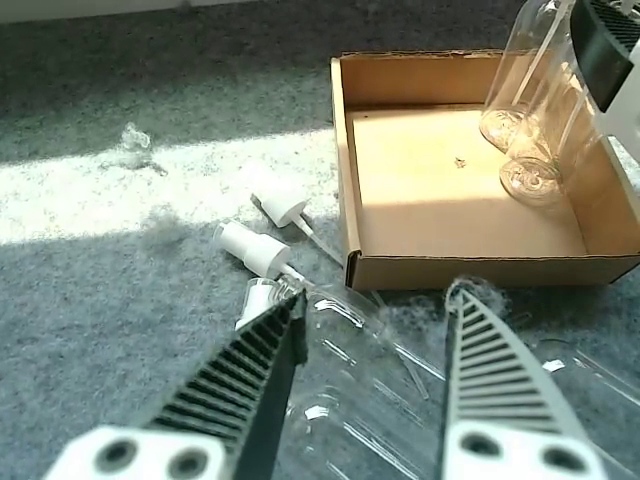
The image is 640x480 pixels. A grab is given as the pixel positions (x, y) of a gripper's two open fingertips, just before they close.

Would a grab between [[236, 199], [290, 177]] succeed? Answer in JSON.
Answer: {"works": true}

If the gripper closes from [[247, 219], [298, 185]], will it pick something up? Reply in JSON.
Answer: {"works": true}

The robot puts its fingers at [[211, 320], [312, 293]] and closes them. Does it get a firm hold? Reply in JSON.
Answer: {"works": true}

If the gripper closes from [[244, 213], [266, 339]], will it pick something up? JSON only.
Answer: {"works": true}

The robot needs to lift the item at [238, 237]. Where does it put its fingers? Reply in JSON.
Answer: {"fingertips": [[237, 213], [275, 335]]}

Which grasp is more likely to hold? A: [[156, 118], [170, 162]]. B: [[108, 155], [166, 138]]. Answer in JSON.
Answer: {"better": "B", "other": "slips"}

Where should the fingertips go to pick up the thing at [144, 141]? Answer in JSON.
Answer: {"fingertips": [[111, 154], [163, 139]]}

